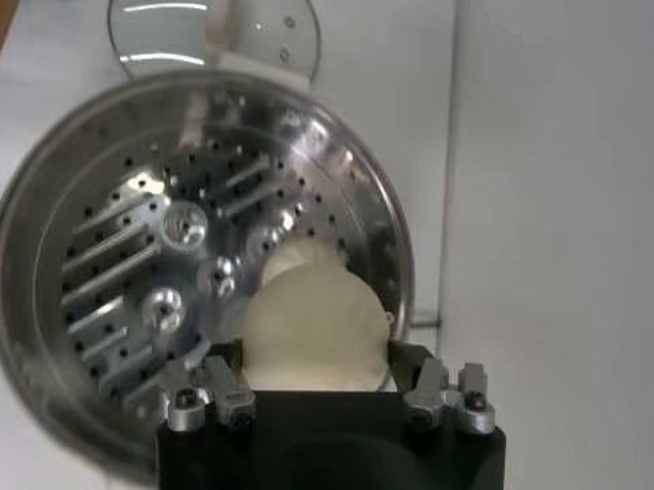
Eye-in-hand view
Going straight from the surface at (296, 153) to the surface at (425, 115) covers 31.7 centimeters.
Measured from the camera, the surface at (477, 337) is 51.3 centimeters away.
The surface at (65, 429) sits 25.4 centimeters from the camera.
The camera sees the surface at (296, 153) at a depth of 41.0 centimeters.
